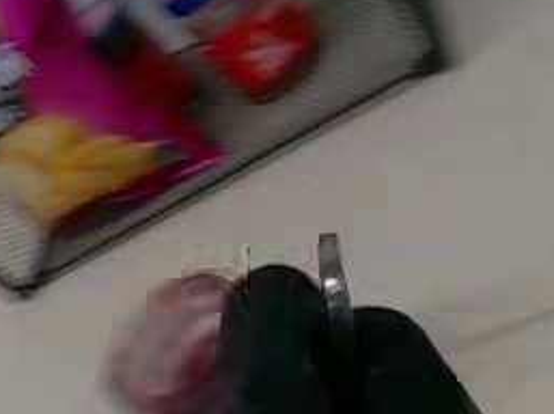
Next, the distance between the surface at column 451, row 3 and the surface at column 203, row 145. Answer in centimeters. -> The distance from the surface at column 451, row 3 to the surface at column 203, row 145 is 15.5 cm.
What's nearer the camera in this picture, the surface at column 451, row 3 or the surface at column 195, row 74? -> Comparing how far the surface at column 451, row 3 and the surface at column 195, row 74 are from the camera, the nearer is the surface at column 451, row 3.
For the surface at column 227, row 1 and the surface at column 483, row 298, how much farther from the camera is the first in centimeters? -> The front-to-back separation from the surface at column 483, row 298 back to the surface at column 227, row 1 is 16.0 cm.
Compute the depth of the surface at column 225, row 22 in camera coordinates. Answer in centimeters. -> The distance between the lens and the surface at column 225, row 22 is 47.2 cm.
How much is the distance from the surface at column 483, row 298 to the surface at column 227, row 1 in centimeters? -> The segment joining the surface at column 483, row 298 and the surface at column 227, row 1 has a length of 23.7 cm.
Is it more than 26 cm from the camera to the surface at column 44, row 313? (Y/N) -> Y.
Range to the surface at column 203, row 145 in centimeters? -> From the lens, the surface at column 203, row 145 is about 48.9 cm away.
